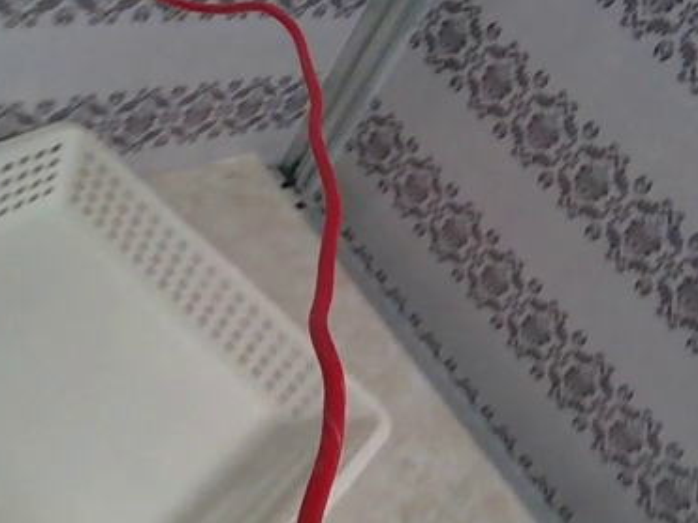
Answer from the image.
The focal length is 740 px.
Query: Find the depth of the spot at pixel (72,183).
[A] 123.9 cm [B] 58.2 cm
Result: B
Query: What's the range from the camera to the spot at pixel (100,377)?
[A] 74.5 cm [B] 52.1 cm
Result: B
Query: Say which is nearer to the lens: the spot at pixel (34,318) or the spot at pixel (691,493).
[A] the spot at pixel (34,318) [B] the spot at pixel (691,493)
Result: A
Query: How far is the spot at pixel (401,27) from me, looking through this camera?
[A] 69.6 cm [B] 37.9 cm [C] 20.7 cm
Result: A
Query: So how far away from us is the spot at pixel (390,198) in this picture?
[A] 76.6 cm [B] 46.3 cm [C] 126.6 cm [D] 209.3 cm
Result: A
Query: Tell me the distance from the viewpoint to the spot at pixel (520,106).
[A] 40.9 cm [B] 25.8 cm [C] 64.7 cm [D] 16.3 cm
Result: C
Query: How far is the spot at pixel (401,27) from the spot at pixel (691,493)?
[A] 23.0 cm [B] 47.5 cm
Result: B
